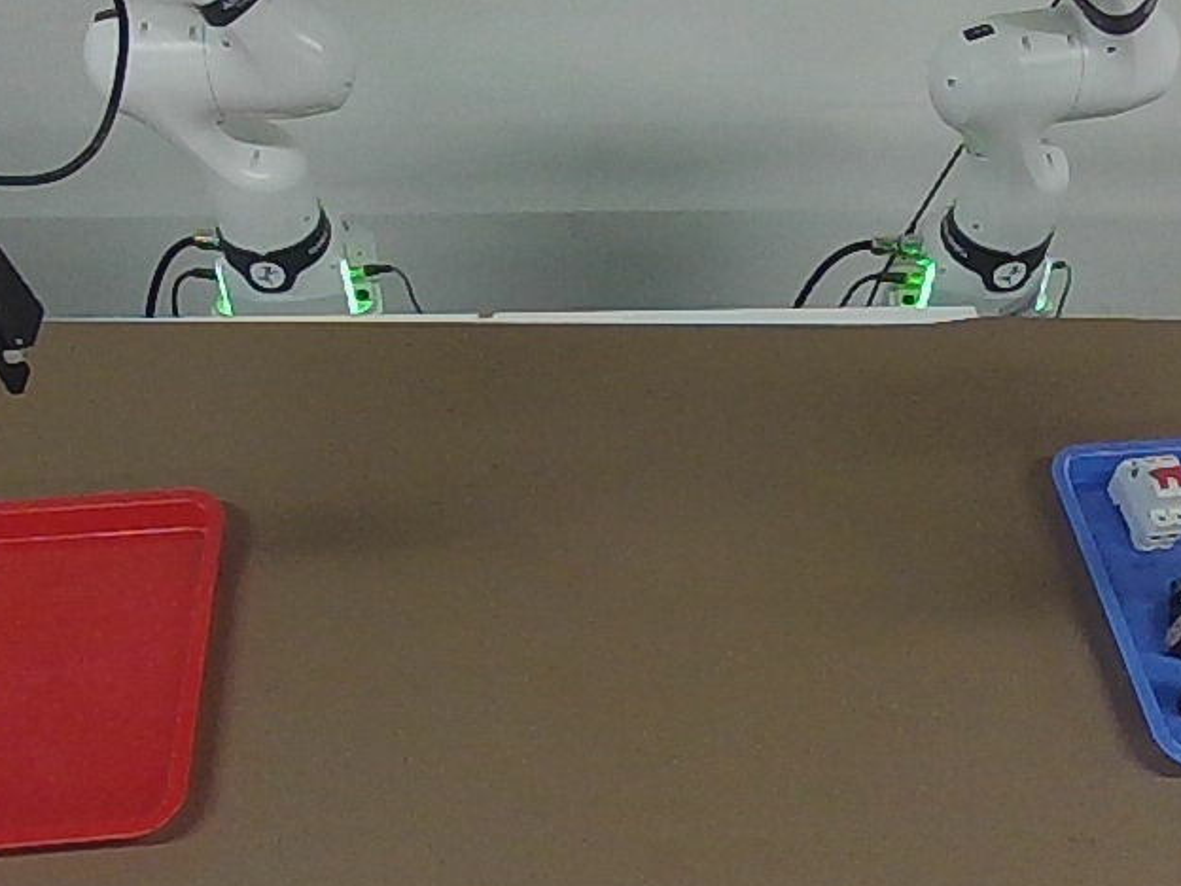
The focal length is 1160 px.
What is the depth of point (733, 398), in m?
1.188
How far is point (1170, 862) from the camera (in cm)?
90.5
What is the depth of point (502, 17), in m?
1.616
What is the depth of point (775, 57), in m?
1.687
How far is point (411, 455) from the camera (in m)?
1.136
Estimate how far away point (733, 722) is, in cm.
97.2
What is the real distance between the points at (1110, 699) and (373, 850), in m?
0.619
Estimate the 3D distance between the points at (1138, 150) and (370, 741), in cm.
155.9
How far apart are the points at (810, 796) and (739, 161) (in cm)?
121.2
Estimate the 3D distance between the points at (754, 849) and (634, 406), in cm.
47.6
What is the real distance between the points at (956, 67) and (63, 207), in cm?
142.3
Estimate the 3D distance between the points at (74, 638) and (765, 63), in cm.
123.7
